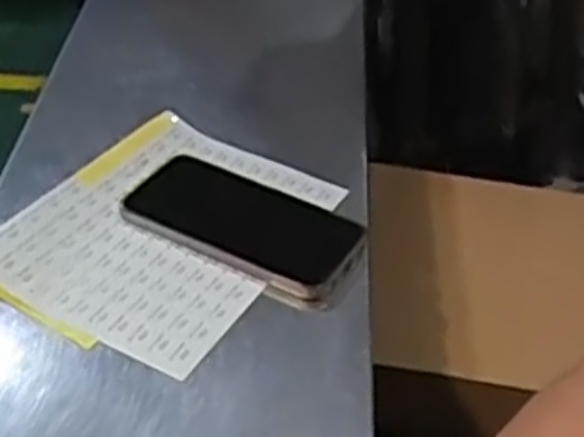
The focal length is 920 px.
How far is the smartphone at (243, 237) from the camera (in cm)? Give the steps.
Edges: (143, 180), (346, 273)
Actual size across the line of sight ≈ 15.5 cm
Size in pixels = √((346 - 143)² + (273 - 180)²) = 223 px
Depth = focal length × actual size / size in pixels = 920 × 15.5 / 223 = 63.9 cm
